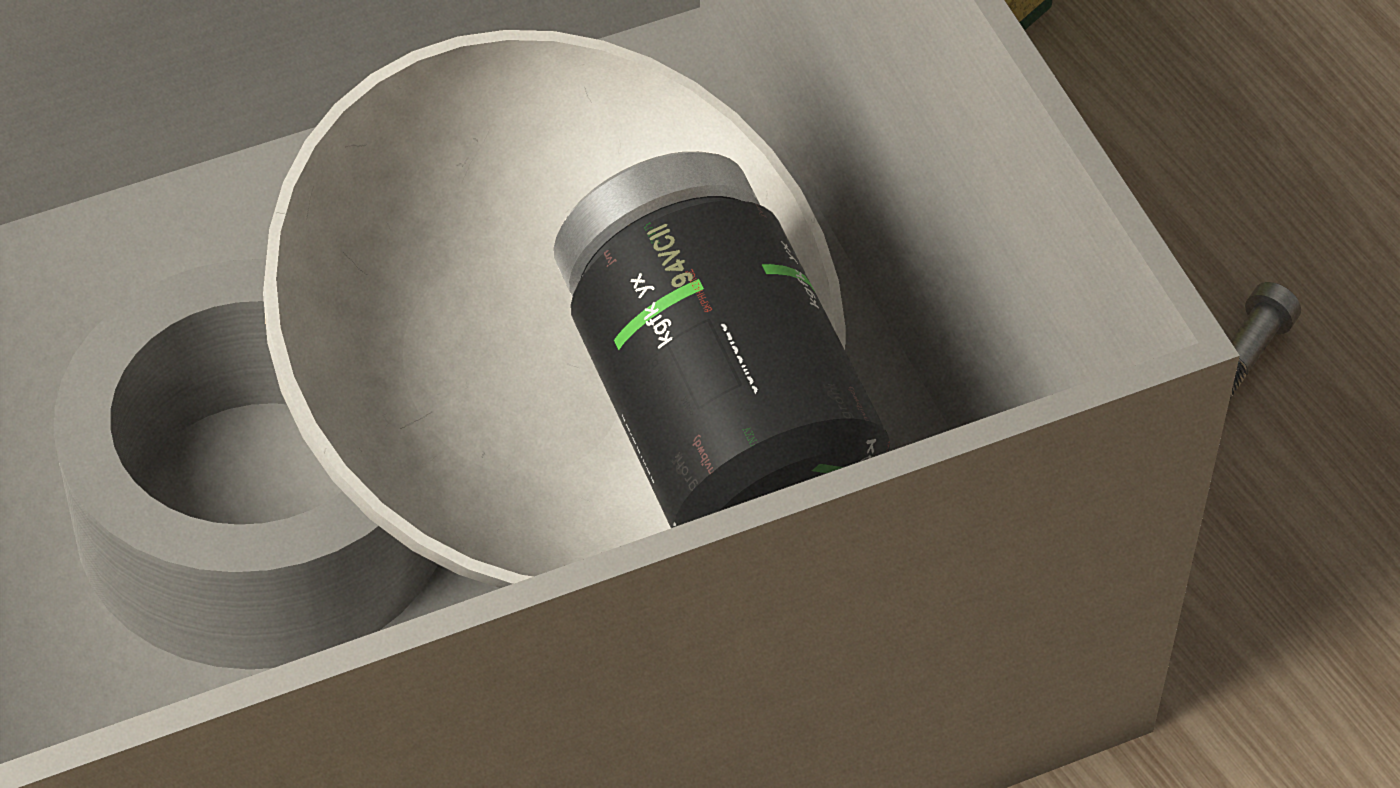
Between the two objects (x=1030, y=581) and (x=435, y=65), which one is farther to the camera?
(x=435, y=65)

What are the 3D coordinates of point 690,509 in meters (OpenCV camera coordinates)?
(-0.002, 0.029, 0.887)

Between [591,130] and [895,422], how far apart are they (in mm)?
128

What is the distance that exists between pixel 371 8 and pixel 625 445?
0.175 metres

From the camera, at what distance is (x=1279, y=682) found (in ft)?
3.230

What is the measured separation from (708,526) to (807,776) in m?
0.126

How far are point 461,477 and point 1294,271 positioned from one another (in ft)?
0.905

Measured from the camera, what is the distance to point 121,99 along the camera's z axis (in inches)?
41.36

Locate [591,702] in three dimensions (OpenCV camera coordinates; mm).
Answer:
(-26, 73, 836)

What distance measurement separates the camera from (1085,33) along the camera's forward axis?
112.9 cm

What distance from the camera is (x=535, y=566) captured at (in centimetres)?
93.9

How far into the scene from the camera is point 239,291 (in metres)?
0.996

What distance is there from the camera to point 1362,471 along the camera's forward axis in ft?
3.373

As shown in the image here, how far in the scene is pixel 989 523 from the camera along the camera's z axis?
33.44 inches

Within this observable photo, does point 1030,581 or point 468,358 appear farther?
point 468,358

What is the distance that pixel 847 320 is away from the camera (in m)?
1.054

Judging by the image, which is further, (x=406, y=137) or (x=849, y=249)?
(x=849, y=249)
